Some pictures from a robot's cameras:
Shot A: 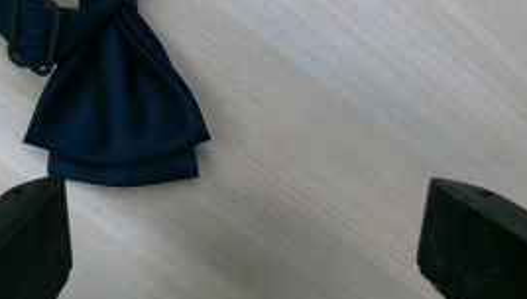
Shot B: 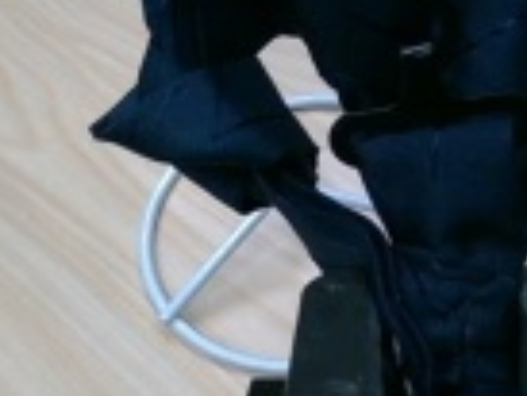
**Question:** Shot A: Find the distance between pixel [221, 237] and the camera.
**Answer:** 145 millimetres

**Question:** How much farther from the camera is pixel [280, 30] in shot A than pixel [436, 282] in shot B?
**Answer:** 57 millimetres

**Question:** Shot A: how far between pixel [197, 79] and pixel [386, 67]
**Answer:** 64 millimetres

